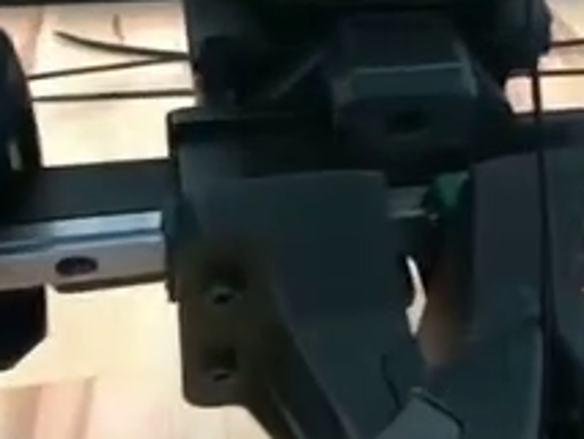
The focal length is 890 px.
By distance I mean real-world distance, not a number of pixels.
<question>Now find how far pixel x=544, y=327 is from pixel x=352, y=69.</question>
<answer>6.2 centimetres</answer>
<question>Now find how far pixel x=467, y=404 is from pixel x=489, y=182.</question>
<answer>7.0 centimetres</answer>
<question>Now find how far pixel x=494, y=190 is from pixel x=541, y=415.</question>
<answer>6.8 centimetres</answer>
